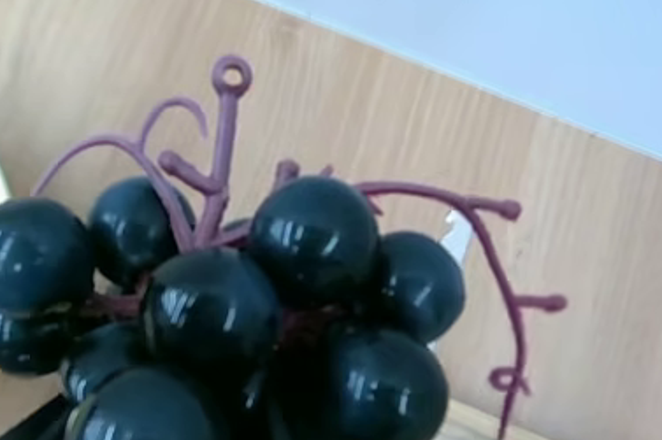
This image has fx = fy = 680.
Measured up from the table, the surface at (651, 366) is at 0 millimeters.
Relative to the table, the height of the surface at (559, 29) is 18 millimeters.
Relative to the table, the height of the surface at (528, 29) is 16 millimeters.
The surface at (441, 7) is 15 millimeters above the table.
